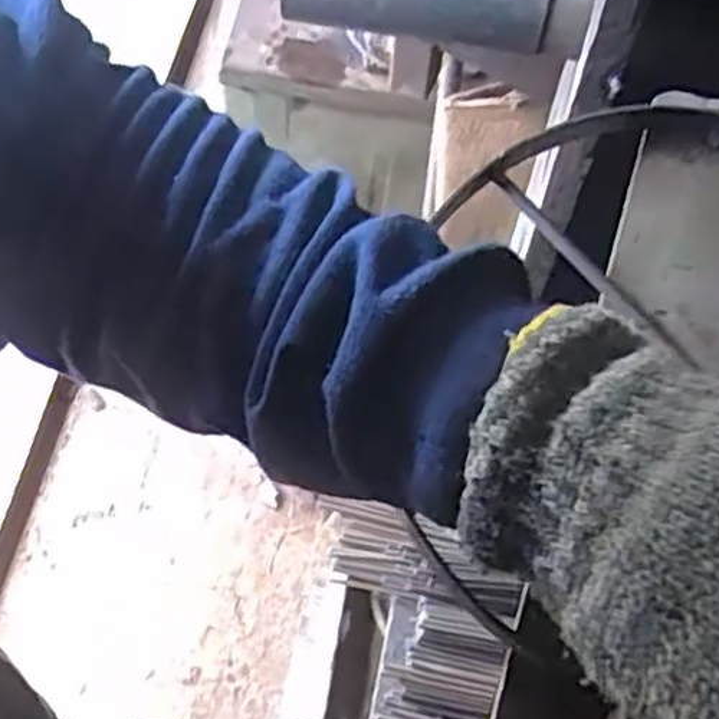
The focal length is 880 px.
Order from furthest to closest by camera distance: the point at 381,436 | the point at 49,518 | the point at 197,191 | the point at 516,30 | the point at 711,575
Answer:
the point at 49,518
the point at 516,30
the point at 197,191
the point at 381,436
the point at 711,575

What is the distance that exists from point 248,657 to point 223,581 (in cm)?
11.4

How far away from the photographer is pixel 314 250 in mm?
233

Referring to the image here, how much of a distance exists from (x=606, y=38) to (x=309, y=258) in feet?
0.829

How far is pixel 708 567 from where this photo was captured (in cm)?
15.9

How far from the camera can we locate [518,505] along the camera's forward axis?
0.191 metres

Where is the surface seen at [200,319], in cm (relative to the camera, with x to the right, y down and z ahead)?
(-4.7, -1.1, 25.4)

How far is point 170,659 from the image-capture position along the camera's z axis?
1181mm

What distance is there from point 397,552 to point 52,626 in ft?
2.116

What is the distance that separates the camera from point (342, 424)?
22.0 centimetres

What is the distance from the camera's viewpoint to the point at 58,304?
0.278 meters

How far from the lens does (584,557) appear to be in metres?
0.180

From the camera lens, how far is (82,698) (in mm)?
1146

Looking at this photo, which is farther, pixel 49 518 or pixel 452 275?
pixel 49 518

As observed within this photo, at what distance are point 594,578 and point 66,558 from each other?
120.1 cm

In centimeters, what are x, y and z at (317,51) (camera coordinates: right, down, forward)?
(-5.1, -35.2, 102.7)

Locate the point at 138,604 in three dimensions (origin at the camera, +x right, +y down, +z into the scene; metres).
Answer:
(-0.320, 0.356, 1.227)

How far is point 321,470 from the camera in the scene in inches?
9.36

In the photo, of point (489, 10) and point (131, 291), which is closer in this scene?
point (131, 291)

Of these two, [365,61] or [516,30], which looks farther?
[365,61]

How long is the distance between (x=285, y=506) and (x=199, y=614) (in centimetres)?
20.3

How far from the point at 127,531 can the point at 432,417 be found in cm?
116.5

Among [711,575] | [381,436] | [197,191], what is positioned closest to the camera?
[711,575]
